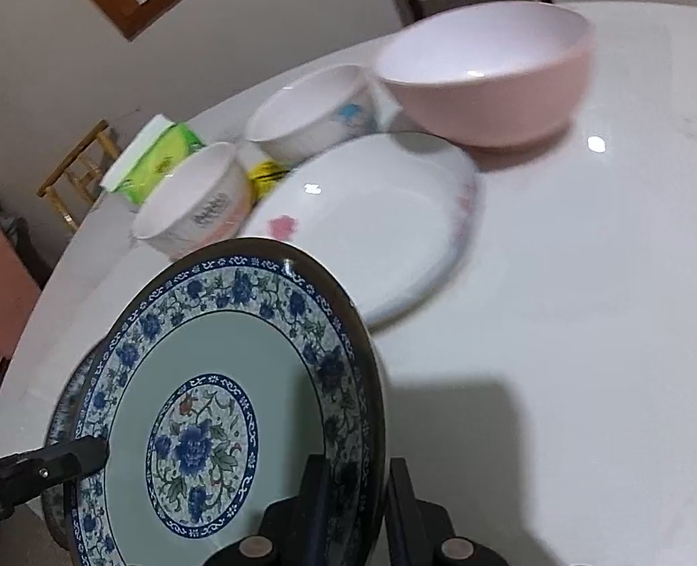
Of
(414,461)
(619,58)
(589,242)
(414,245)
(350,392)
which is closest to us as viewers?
(350,392)

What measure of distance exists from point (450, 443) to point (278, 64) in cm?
126.7

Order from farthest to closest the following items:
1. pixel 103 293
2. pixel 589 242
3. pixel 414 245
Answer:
pixel 103 293
pixel 414 245
pixel 589 242

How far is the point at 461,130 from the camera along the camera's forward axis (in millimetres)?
233

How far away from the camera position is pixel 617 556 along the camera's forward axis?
107 millimetres

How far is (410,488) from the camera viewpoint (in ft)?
0.313

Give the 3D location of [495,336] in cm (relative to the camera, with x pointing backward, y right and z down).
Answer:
(-19.2, 7.2, 2.4)

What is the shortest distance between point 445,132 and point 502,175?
0.049 metres

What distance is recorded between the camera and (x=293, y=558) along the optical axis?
70 mm

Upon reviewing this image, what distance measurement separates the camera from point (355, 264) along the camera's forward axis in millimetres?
264

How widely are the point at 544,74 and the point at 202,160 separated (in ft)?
1.015

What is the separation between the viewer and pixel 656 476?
0.118m

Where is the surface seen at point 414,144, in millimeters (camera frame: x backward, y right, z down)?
(-275, 45, -98)

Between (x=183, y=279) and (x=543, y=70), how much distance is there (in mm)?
216

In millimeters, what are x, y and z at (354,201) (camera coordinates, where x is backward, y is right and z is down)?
(-303, 4, -61)

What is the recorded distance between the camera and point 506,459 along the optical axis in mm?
154

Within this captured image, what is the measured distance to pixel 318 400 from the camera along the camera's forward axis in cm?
14.5

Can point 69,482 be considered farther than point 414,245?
No

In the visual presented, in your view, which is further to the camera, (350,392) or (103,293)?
(103,293)

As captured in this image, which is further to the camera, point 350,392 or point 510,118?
point 510,118

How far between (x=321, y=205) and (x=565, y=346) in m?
0.203

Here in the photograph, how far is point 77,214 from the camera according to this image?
5.558 ft

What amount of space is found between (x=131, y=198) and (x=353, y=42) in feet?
2.842
